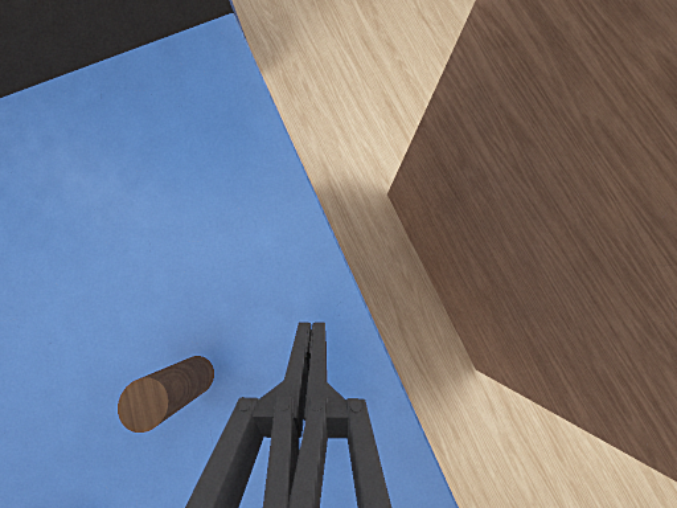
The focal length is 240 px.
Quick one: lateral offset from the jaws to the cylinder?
91 millimetres to the left

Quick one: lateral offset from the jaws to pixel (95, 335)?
190 millimetres to the left

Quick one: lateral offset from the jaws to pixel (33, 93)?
294 millimetres to the left

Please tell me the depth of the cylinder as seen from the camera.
about 146 millimetres

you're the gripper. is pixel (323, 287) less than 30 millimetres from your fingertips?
no

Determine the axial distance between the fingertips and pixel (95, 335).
about 39 millimetres

